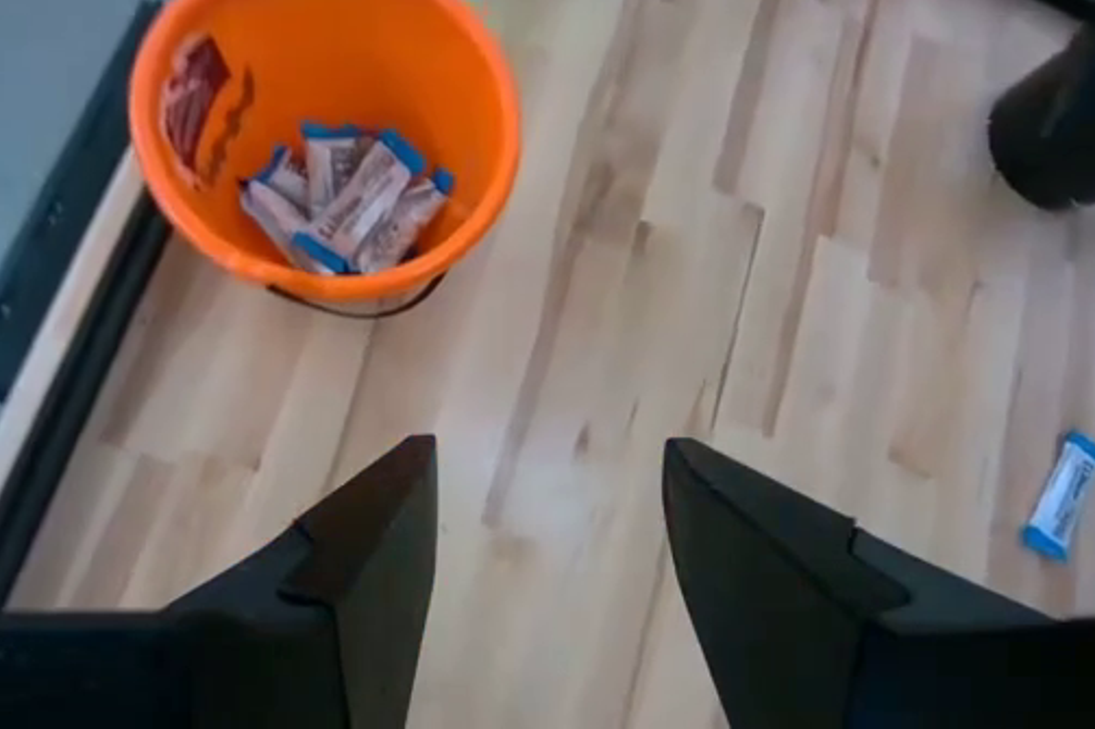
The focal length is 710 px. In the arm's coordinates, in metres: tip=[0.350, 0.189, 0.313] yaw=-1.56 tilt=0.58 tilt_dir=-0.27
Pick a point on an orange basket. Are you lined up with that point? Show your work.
Orange basket: pixel (316, 33)
Where the gripper would land: (414, 488)
Gap right in the image ≈ -0.062 m
Gap up in the image ≈ 0.229 m
Image right, in the arm's axes = (cos(yaw), sin(yaw)) = (cos(-1.56), sin(-1.56)) = (0.011, -1.000)
Image up, in the arm's axes = (-sin(yaw), cos(yaw)) = (1.000, 0.011)
Move = gap right × image right + gap up × image up = -0.062 × (0.011, -1.000) + 0.229 × (1.000, 0.011) = (0.228, 0.065) m
Goal = tip + move = (0.350, 0.189) + (0.228, 0.065) = (0.578, 0.254) m
Length of the move = √(0.228² + 0.065²) = 0.237 m
Lined up (within 0.02 m)? 0.237 ≥ 0.02, so no
